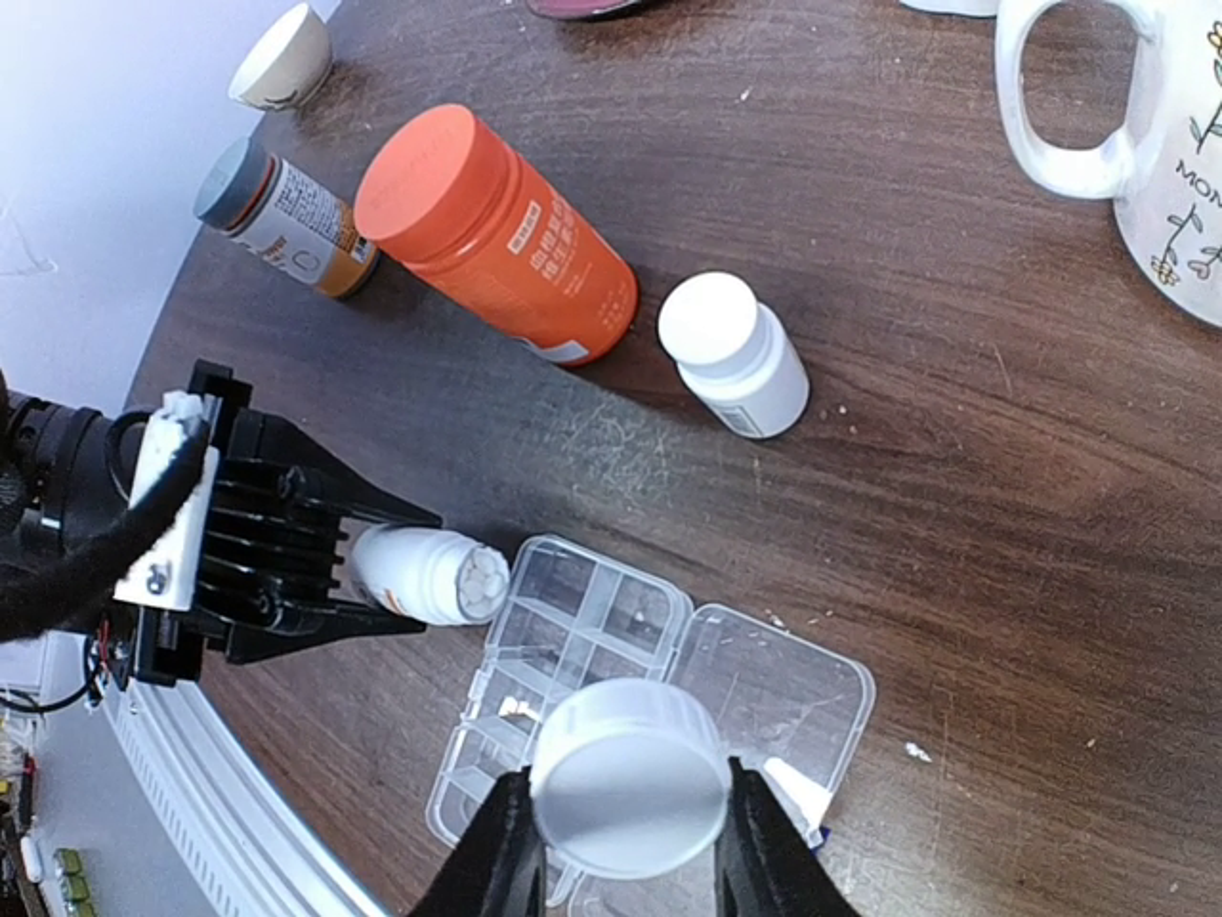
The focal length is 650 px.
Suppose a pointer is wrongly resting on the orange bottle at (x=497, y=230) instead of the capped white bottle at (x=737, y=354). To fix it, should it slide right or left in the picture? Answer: right
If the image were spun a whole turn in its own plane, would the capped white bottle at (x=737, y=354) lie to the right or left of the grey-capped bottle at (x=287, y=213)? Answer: right
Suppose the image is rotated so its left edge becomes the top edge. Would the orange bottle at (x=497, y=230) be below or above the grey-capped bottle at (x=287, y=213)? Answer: below
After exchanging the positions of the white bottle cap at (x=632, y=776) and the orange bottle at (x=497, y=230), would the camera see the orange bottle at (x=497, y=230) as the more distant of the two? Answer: no
